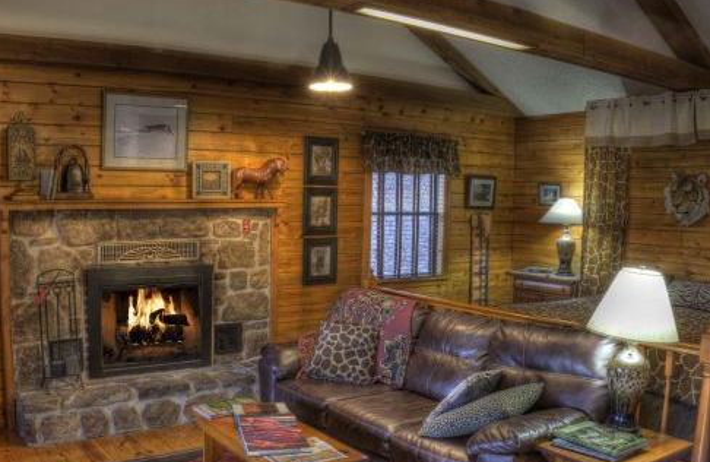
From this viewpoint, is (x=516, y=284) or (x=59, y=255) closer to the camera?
(x=59, y=255)

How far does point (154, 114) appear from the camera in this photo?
4969mm

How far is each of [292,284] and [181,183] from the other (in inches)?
52.3

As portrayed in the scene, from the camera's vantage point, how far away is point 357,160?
20.5ft

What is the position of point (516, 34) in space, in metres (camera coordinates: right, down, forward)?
(0.93, -1.14, 4.28)

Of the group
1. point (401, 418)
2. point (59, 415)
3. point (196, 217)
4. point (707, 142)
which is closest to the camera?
point (401, 418)

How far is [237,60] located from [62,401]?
2727 millimetres

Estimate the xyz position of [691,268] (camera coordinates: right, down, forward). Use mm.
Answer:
(2879, 334, 6314)

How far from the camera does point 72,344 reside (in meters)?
4.61

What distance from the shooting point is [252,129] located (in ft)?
18.2

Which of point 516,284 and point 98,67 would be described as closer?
point 98,67

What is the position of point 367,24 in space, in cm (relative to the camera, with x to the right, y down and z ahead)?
(9, -173, 606)

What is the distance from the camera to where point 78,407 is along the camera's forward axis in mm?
4312

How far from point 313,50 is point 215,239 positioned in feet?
5.70

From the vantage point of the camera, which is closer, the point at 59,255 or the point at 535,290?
the point at 59,255

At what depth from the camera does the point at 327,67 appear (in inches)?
156

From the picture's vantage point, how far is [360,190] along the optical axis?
6.29m

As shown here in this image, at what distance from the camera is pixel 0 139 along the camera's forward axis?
4.37 metres

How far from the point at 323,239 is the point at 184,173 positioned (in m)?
1.42

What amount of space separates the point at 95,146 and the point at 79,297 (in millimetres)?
1048

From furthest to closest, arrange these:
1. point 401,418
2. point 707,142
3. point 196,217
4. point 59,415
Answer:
point 707,142, point 196,217, point 59,415, point 401,418

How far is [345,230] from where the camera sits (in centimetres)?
623

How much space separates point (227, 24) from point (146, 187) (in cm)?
135
